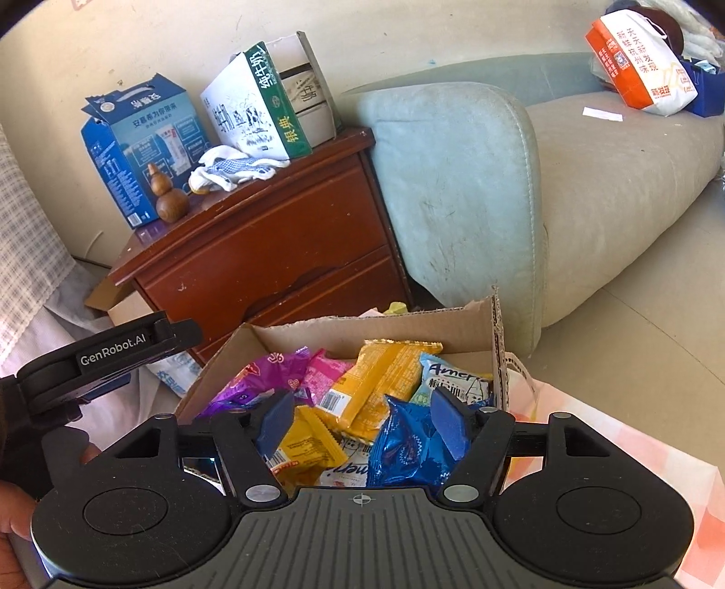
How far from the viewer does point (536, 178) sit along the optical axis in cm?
30.2

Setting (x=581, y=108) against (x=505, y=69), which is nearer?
(x=581, y=108)

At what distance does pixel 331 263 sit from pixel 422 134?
29.9 centimetres

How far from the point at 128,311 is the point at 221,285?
0.261m

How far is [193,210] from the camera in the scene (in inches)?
18.82

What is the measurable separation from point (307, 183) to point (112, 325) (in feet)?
1.721

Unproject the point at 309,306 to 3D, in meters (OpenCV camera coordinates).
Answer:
(-0.101, -0.013, 0.633)

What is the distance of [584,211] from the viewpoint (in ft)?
1.295

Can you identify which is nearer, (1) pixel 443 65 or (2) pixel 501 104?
(2) pixel 501 104

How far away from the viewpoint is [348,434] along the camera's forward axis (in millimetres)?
255

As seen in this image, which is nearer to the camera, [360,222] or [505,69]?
[360,222]

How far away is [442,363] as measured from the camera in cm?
28.3

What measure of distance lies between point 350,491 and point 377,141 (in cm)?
53.7

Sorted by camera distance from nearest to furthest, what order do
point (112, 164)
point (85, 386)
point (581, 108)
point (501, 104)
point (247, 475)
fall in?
point (247, 475), point (85, 386), point (501, 104), point (112, 164), point (581, 108)

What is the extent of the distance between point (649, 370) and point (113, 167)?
117.5cm

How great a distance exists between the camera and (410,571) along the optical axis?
1.52 inches

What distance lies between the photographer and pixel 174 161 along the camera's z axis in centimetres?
57.9

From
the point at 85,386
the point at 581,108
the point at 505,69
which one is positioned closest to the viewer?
the point at 85,386

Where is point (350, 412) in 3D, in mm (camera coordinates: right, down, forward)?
(-11, 78, 263)

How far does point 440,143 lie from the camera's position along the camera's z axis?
354mm

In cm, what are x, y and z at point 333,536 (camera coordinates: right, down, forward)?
(-0.5, 3.6, 4.6)

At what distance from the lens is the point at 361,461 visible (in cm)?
24.7

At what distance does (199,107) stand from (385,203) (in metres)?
0.531
